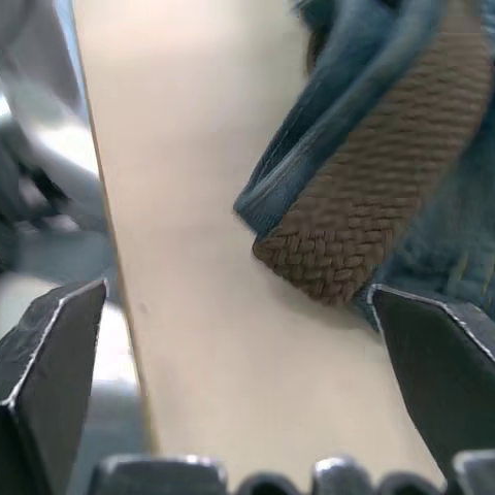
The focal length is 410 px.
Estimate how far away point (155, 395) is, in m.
0.137
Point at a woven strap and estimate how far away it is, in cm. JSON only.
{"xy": [334, 236], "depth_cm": 13.5}
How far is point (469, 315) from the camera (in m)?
0.073
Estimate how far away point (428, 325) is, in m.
0.079
